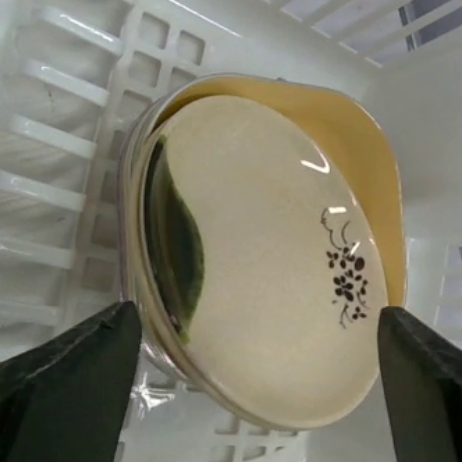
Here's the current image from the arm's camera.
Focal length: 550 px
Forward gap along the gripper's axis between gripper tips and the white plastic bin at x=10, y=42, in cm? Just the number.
14.9

